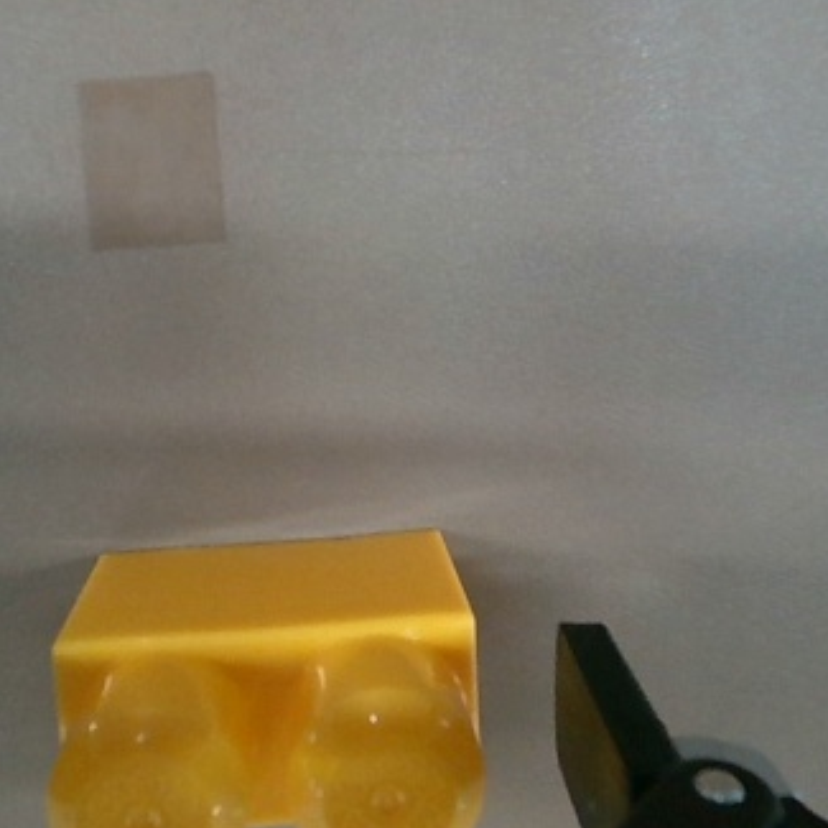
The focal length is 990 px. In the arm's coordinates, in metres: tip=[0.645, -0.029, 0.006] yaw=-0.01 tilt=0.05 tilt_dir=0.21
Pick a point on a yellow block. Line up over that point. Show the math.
Yellow block: pixel (258, 684)
Spot straight below the gripper: (269, 646)
Error right in the picture ≈ -0.001 m
Error up in the picture ≈ 0.004 m
Picture right, in the arm's axes = (cos(yaw), sin(yaw)) = (cos(-0.01), sin(-0.01)) = (1.000, -0.010)
Picture up, in the arm's axes = (-sin(yaw), cos(yaw)) = (0.010, 1.000)
Move = error right · picture right + error up · picture up = -0.001 · (1.000, -0.010) + 0.004 · (0.010, 1.000) = (-0.001, 0.004) m
Goal = tip + move = (0.645, -0.029) + (-0.001, 0.004) = (0.644, -0.025) m
Length of the move = √((-0.001)² + 0.004²) = 0.004 m
Lined up to begin with (within 0.02 m)? 0.004 < 0.02, so yes
